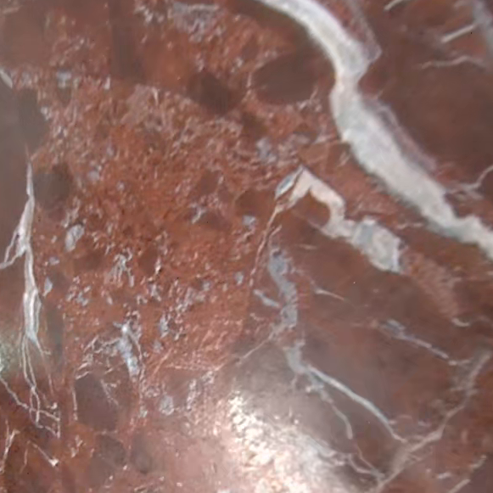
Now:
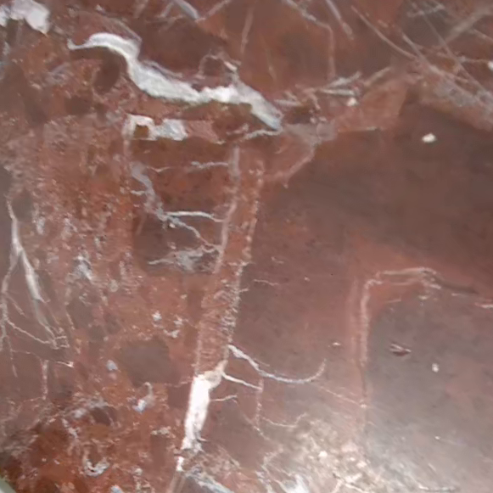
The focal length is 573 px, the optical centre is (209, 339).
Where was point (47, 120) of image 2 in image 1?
[143, 80]
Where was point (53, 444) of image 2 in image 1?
out of view
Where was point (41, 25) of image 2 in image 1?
out of view
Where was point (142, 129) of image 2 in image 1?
[318, 208]
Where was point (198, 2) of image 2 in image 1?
out of view
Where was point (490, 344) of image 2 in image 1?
out of view
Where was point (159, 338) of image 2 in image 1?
out of view
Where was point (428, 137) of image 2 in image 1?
out of view
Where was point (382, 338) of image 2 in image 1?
out of view
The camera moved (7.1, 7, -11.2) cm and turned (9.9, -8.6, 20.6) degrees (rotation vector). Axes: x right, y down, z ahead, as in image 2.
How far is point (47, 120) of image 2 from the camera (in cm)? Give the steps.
Match in image 1: (143, 80)
Lens distortion: small, but non-square pixels can throw off triangulation
Depth by eye ≈ 29.4 cm
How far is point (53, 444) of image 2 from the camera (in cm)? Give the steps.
Match in image 1: out of view, so can't triangulate
Depth by eye ≈ 31.5 cm
